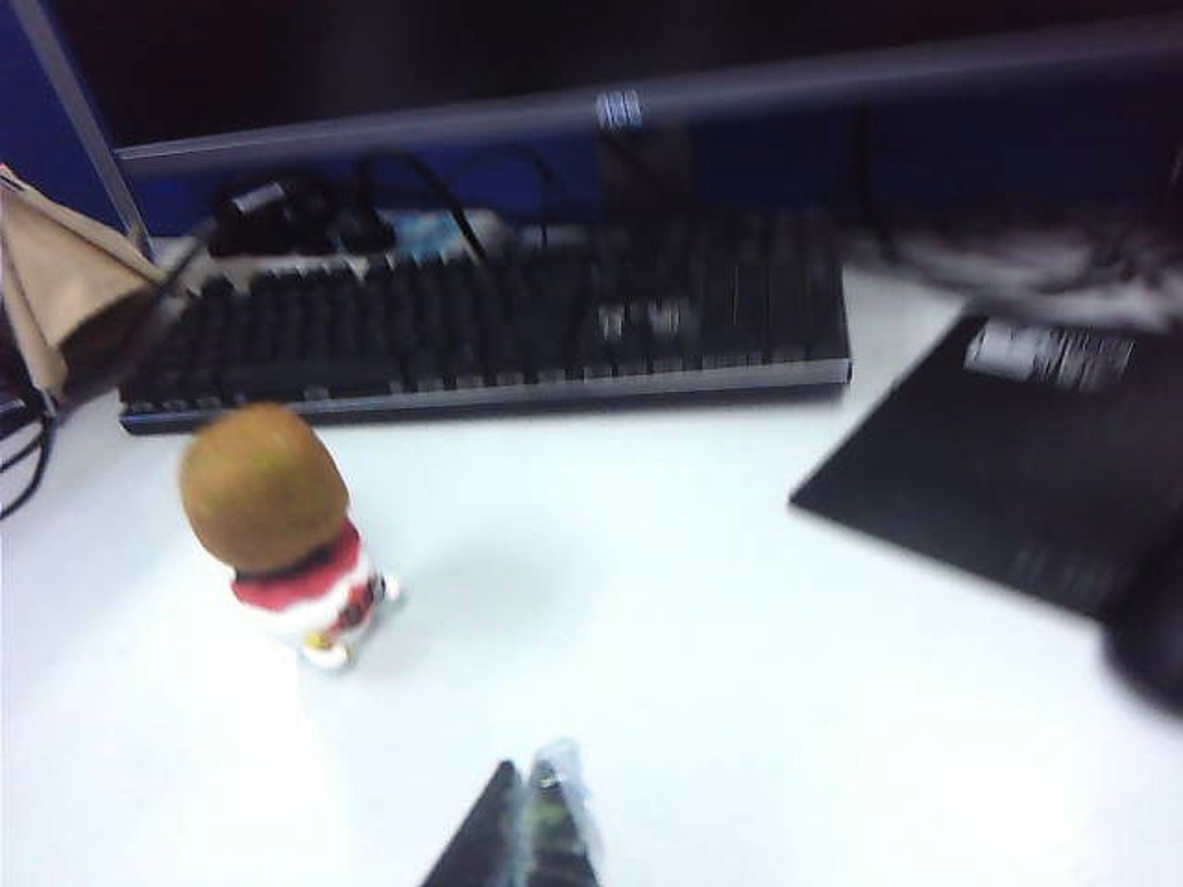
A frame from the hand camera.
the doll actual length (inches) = 4.1
